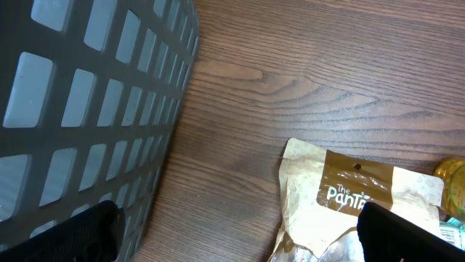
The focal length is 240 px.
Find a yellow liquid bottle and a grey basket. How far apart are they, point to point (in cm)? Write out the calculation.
Yellow liquid bottle: pixel (449, 171), depth ~ 23.1 cm
Grey basket: pixel (99, 54), depth ~ 11.4 cm
Gap across the image ~ 28.9 cm
Depth gap = 23.1 - 11.4 = 11.7 cm
Distance = sqrt(gap across the image**2 + depth gap**2) = sqrt(28.9**2 + 11.7**2) = 31.2 cm
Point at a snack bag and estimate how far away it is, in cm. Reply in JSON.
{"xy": [330, 181], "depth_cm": 24.0}
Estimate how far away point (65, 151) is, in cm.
11.1
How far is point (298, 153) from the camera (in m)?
0.26
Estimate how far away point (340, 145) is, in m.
0.27
